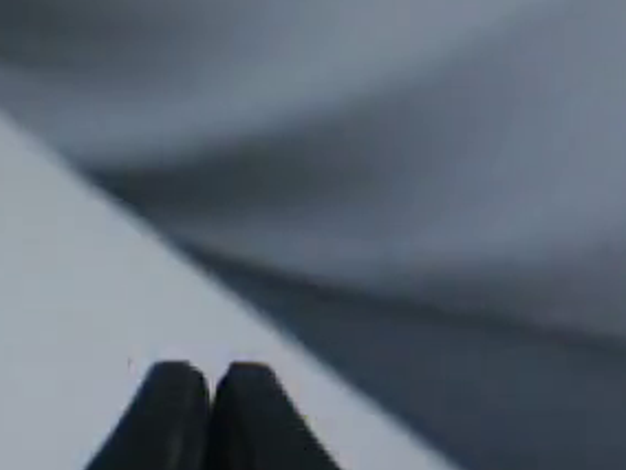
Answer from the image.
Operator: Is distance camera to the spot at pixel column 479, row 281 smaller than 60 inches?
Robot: Yes.
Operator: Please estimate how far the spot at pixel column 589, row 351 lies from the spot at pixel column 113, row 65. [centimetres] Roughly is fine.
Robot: Straight line: 54 centimetres.
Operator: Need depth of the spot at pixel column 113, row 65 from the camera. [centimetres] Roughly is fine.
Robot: That's 111 centimetres.
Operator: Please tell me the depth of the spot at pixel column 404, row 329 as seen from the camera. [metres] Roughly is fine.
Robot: It's about 1.06 metres away.
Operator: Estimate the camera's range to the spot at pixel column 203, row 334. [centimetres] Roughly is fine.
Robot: Estimated at 82 centimetres.
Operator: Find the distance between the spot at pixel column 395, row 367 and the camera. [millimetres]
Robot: Maybe 1080 millimetres.
